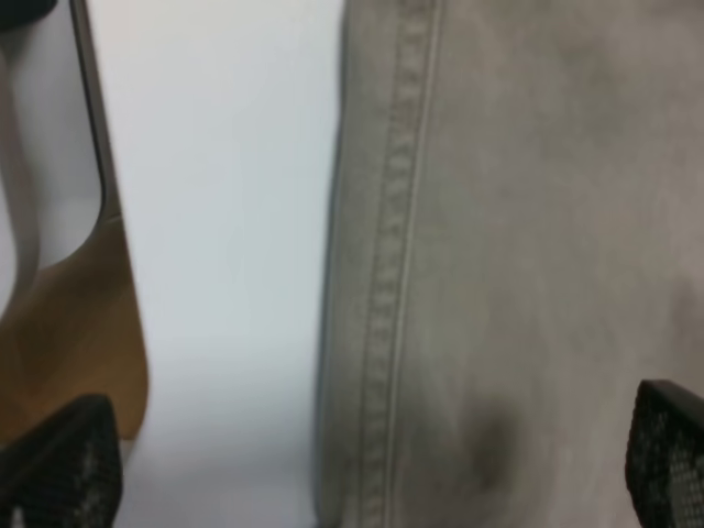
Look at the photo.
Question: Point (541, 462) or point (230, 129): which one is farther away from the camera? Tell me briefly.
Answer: Comparing point (541, 462) with point (230, 129), the object at greater depth is point (541, 462).

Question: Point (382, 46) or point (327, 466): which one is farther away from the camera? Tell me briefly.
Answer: Comparing point (382, 46) with point (327, 466), the object at greater depth is point (327, 466).

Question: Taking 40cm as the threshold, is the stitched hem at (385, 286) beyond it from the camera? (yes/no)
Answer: no

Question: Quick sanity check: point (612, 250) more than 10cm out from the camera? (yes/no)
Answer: yes

